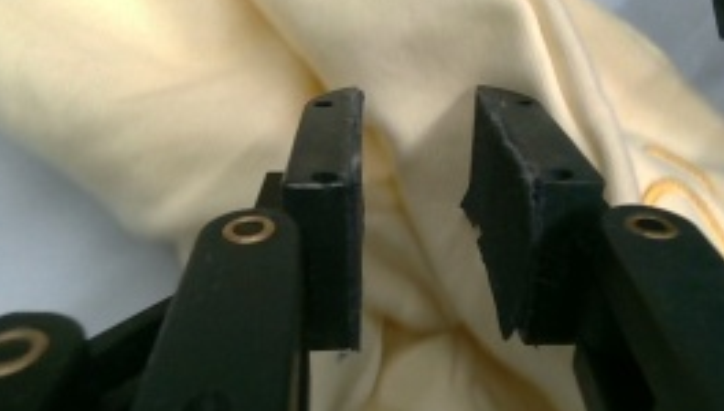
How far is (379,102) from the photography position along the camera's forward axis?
0.13m

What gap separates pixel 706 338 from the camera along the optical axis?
0.06 meters

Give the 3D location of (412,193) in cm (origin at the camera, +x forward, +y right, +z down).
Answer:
(12.8, 1.1, -0.3)

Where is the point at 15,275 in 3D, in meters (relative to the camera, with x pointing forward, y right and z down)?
(0.136, -0.077, 0.015)

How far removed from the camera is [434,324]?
13.5 centimetres

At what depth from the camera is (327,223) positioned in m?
0.08

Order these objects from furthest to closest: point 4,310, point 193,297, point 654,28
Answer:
1. point 654,28
2. point 4,310
3. point 193,297

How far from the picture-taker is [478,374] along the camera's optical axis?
0.13 m

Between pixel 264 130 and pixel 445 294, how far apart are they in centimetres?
5.6

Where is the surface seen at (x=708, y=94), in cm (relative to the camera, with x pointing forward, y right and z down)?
(18.8, 11.4, -3.6)

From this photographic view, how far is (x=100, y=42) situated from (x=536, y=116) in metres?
0.10

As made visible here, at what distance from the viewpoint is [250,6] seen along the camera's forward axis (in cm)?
15.2

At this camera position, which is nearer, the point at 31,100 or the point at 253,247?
the point at 253,247

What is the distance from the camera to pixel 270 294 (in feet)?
0.22

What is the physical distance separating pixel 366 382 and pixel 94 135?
3.24 inches

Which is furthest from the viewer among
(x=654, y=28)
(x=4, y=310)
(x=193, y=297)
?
(x=654, y=28)

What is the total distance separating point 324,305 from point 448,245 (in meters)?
0.05

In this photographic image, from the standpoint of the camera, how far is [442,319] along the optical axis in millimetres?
135

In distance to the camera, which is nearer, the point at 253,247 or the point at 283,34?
the point at 253,247

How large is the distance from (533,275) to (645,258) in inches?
0.68

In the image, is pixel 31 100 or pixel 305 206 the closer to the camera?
pixel 305 206

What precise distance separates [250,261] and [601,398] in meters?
0.05

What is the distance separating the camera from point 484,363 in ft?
0.43
